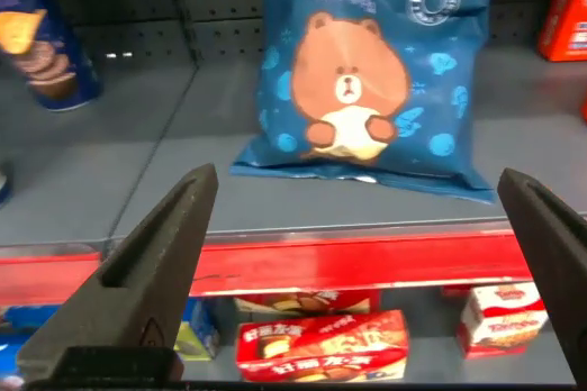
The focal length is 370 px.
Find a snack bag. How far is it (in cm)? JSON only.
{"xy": [364, 92], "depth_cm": 22.8}
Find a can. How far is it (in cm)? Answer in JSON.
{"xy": [29, 33], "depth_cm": 32.4}
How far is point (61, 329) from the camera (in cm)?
6.5
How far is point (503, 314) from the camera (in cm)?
46.7
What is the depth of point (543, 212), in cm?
9.7
